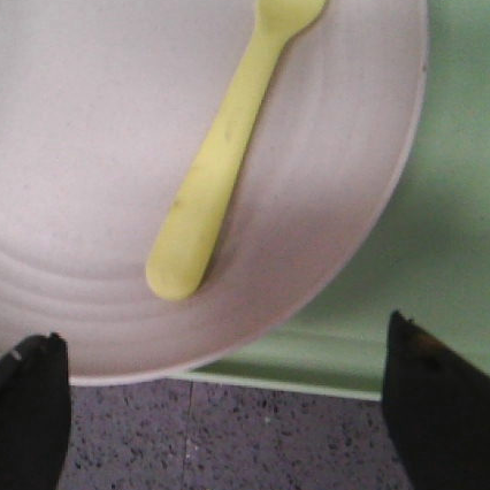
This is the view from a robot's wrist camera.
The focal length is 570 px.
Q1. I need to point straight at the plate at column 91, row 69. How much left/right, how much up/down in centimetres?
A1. 5.1 to the left, 4.7 up

